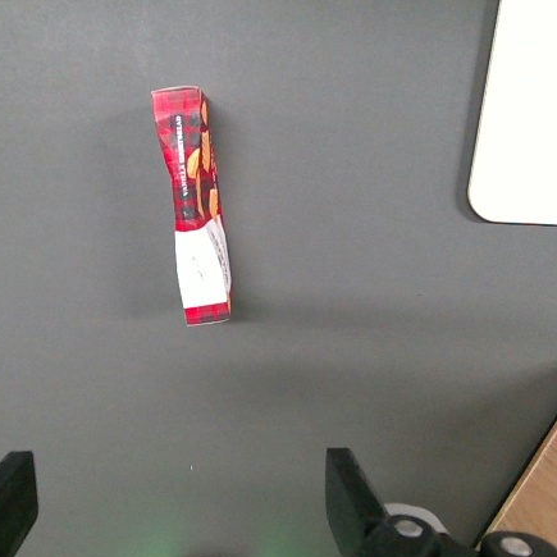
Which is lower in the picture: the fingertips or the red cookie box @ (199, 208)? the fingertips
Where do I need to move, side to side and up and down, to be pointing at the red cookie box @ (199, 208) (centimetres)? right by 0.1 cm and up by 8.1 cm
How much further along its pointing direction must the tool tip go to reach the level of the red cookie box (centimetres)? 31.4 cm
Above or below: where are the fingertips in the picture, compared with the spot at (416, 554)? above
